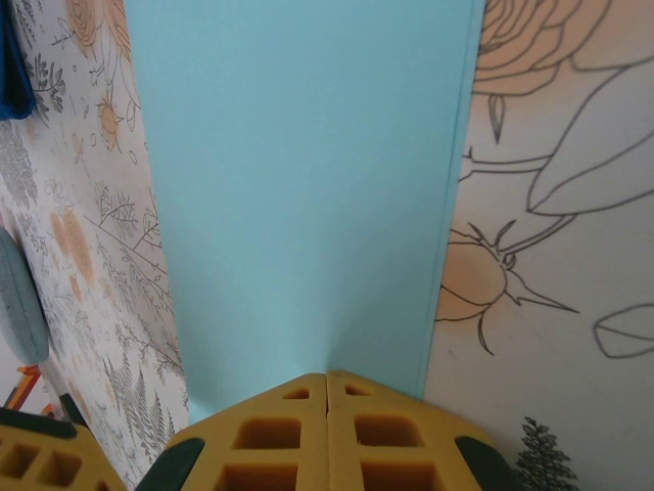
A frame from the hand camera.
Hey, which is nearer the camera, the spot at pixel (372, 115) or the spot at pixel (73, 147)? The spot at pixel (372, 115)
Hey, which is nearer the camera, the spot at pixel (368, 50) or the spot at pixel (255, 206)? The spot at pixel (368, 50)
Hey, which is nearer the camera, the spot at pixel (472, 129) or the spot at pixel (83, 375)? The spot at pixel (472, 129)
